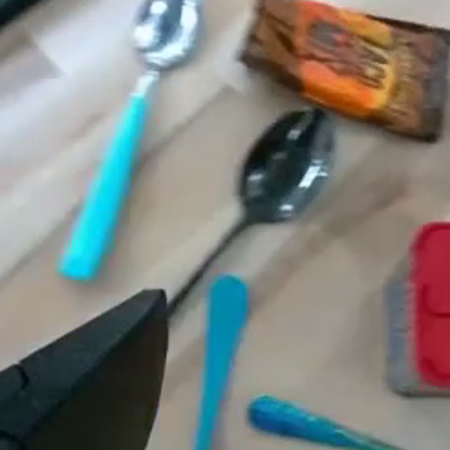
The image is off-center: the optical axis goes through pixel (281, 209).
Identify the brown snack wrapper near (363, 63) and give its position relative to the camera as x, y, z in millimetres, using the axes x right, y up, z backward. (47, 85, -345)
